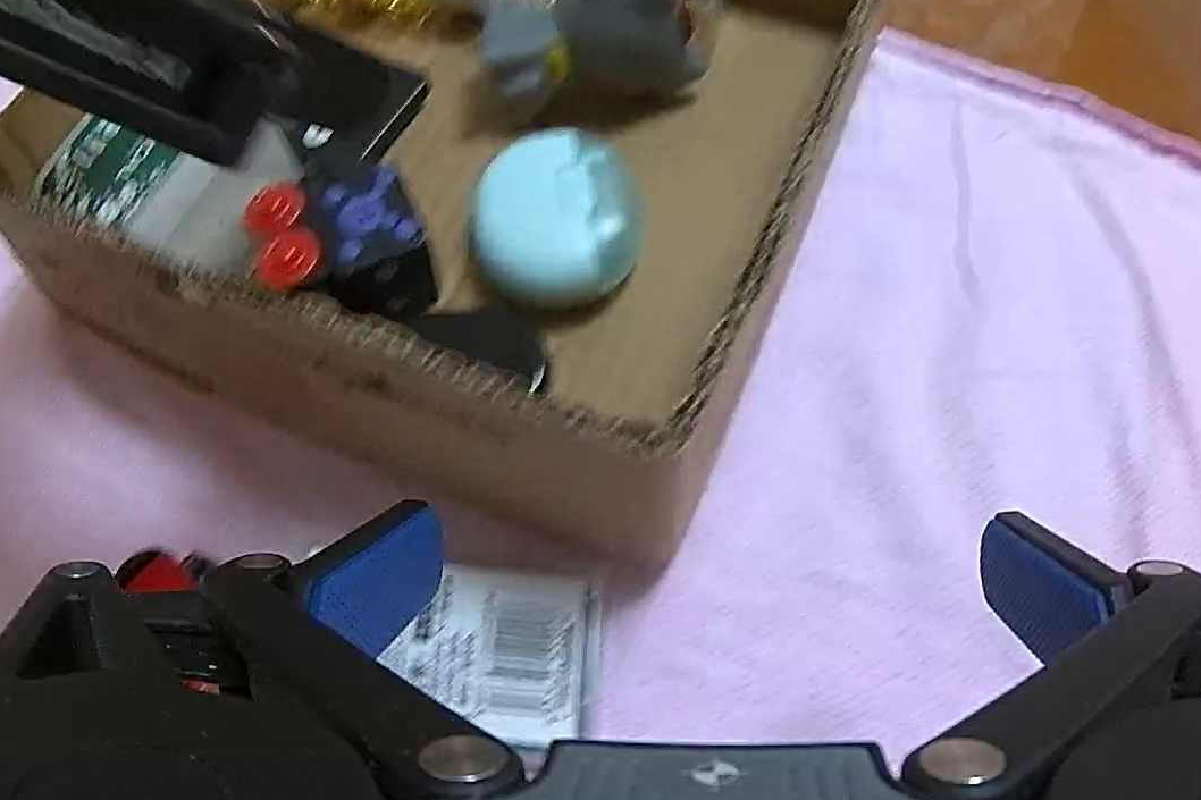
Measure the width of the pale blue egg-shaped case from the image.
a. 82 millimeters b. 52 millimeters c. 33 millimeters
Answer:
b. 52 millimeters
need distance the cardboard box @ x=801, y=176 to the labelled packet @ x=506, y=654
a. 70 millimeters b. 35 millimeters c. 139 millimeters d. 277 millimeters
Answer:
c. 139 millimeters
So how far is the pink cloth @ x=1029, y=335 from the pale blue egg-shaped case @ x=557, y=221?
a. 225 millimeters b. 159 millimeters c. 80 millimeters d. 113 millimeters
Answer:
b. 159 millimeters
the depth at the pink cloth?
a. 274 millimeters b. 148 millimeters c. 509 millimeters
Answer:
a. 274 millimeters
